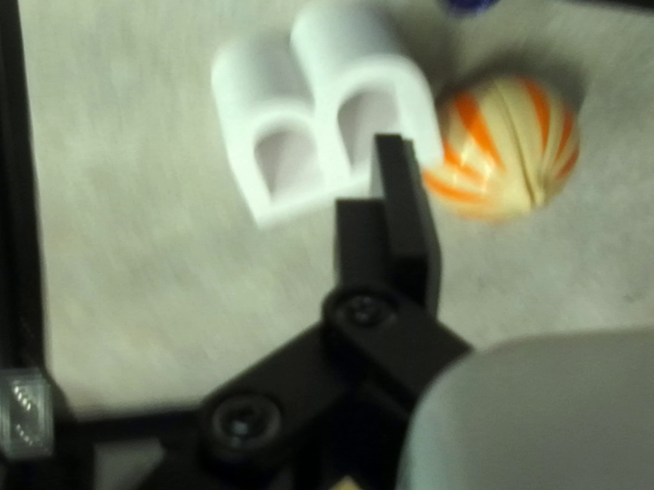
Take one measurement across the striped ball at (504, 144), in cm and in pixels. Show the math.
Real span ≈ 5.0 cm
Edges: (489, 222), (519, 75)
Span in pixels = √((519 − 489)² + (222 − 75)²) = 150 px
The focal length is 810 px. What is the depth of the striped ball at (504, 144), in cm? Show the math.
Depth = focal length × real span ÷ span in pixels = 810 × 5.0 ÷ 150 = 27.0 cm
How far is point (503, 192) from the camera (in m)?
0.26
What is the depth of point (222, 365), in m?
0.36
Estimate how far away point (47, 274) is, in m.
0.31
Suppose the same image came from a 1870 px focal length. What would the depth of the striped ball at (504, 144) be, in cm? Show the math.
Depth = focal length × real span ÷ span in pixels = 1870 × 5.0 ÷ 150 = 62.3 cm
